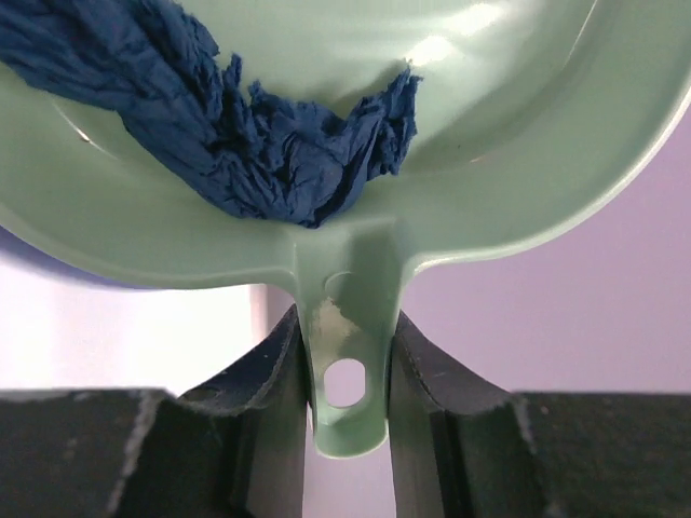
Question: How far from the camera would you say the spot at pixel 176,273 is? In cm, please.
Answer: 8.8

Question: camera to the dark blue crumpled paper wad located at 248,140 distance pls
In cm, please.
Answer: 9.4

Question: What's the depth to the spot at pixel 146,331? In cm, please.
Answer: 46.8

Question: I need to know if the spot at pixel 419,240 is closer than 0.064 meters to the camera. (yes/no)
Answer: no

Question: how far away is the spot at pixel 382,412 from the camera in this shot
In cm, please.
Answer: 12.1

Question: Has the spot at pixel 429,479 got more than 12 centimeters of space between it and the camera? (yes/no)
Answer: no

